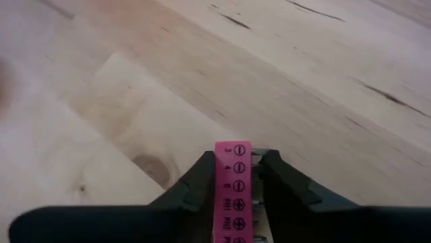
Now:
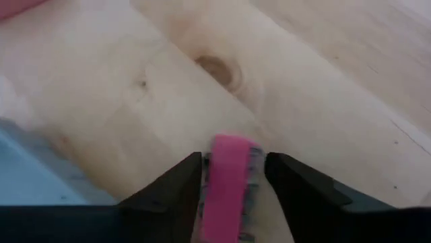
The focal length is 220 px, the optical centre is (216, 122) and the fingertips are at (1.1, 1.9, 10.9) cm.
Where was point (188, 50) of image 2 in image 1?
[125, 149]
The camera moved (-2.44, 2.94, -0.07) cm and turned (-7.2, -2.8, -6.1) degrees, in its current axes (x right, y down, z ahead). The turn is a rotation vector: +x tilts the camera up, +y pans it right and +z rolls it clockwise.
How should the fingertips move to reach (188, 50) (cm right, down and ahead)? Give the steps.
Same point in image 1: (125, 149)
Lens distortion: small
Corrected for the turn = (125, 149) rotated by (7.2, 2.8, 6.1) degrees = (137, 112)
Disparity in y = 112 - 50 = 62 px
Pixels from centre = 112 - 122 = -10 px
Depth = (focal length × move down - pixels from centre × move ahead) / disparity = (220 × 2.94 - (-10) × (-0.07)) / 62 = (646.8 - 0.7) / 62 = 646.1 / 62 = 10.4 cm
Right of the camera = (x - centre x) × depth / focal length = (188 - 216) × 10.4 / 220 = -1.3 cm
Down from the camera = (y - centre y) × depth / focal length = (50 - 122) × 10.4 / 220 = -3.4 cm
Offset = (right, down, depth) - fingertips = (-1.3, -3.4, 10.4) - (1.1, 1.9, 10.9) = (-2.4, -5.3, -0.5) cm
Is that point where the fingertips would close? no
